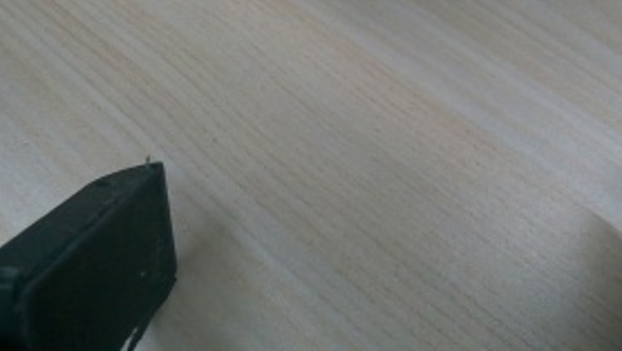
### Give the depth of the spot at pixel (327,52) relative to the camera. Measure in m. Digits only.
0.121

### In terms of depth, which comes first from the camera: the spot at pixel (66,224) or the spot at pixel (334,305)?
spot at pixel (66,224)

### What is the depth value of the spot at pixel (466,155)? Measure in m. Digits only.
0.106

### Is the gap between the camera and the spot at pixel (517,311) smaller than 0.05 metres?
No

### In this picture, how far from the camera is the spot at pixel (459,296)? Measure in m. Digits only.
0.094

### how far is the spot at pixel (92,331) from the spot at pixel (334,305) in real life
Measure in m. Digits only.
0.045

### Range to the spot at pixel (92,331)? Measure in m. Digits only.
0.066

